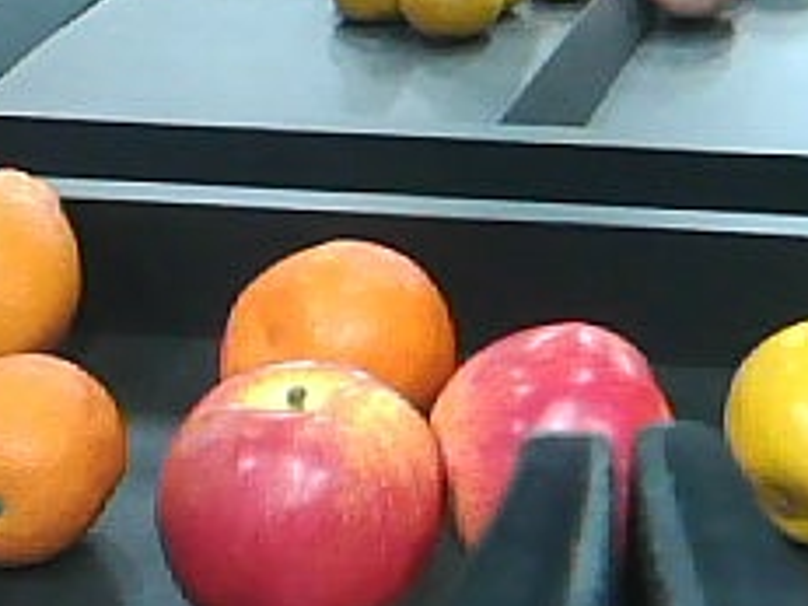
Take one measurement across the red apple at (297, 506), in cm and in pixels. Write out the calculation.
Real size ≈ 9.3 cm
Edges: (159, 506), (442, 506)
Size in the image = 442 − 159 = 283 px
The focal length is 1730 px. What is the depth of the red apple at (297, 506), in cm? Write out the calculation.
Distance from the camera = focal length × real size / size in the image = 1730 × 9.3 / 283 = 56.9 cm
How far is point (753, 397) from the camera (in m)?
0.650
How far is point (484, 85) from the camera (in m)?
1.198
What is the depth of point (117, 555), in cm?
64.8
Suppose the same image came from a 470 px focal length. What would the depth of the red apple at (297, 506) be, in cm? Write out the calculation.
Distance from the camera = focal length × real size / size in the image = 470 × 9.3 / 283 = 15.4 cm
